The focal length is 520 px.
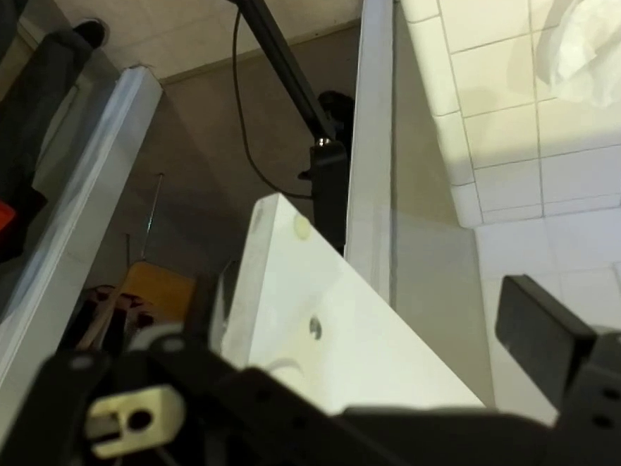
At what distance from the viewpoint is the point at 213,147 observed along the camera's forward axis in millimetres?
2235

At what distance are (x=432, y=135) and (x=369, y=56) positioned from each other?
1.263 ft

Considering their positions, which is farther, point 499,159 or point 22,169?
point 22,169

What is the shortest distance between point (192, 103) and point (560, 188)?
1529 mm

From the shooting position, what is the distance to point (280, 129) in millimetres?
2085

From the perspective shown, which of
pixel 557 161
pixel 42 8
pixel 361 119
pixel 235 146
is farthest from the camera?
pixel 235 146

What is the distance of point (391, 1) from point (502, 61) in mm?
977

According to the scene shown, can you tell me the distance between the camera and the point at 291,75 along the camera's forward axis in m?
0.58

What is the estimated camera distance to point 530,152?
81.3cm

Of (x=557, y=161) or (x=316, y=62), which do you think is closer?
(x=557, y=161)

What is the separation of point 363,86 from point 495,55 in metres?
0.68

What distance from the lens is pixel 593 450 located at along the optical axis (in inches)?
3.14

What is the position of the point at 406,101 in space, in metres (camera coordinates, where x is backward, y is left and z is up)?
(-1.249, -0.224, 0.312)

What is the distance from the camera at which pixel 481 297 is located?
34.60 inches

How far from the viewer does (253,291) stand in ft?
0.51

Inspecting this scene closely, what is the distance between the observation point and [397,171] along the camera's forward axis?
111.9 cm

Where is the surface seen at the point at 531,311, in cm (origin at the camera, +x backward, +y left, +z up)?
(-14.6, -6.0, -2.1)
